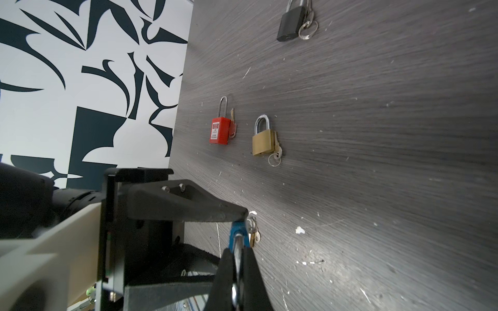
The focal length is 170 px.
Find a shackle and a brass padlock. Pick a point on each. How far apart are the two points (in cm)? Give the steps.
Shackle: pixel (263, 117), depth ≈ 24.2 cm
Brass padlock: pixel (263, 139), depth ≈ 23.0 cm
Difference in the image plane ≈ 3.1 cm
Depth difference = 24.2 - 23.0 = 1.2 cm
Total distance = √(difference in the image plane² + depth difference²) = √(3.1² + 1.2²) = 3.3 cm
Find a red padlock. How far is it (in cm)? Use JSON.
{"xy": [220, 125], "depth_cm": 31.5}
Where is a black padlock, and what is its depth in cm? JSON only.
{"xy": [293, 18], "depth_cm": 21.1}
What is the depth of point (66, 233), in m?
0.096
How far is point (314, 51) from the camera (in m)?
0.194
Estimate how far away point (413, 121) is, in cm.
12.2
